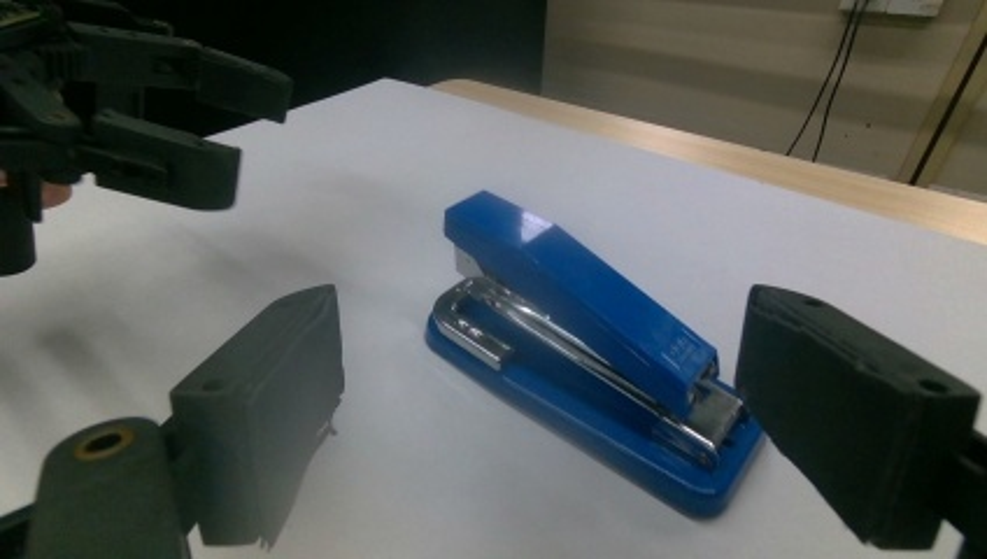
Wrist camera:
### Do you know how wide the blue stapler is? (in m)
0.058 m

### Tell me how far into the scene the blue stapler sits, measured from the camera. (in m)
0.190 m

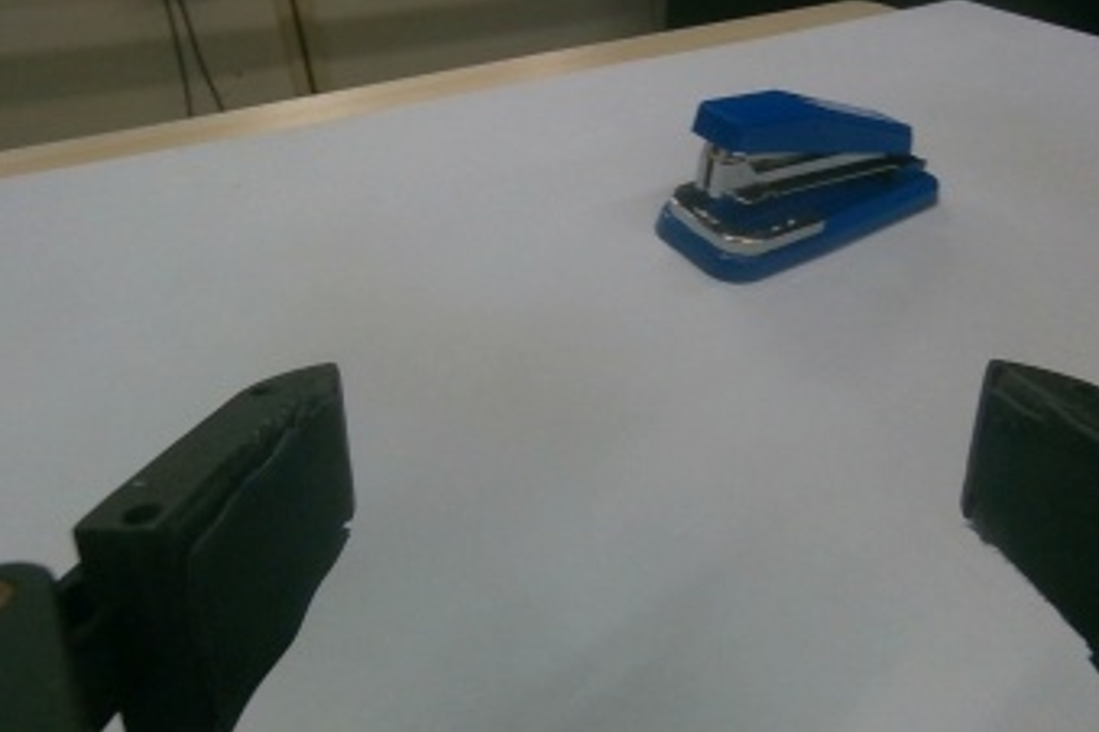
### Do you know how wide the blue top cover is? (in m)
0.020 m

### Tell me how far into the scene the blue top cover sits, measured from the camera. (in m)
0.259 m

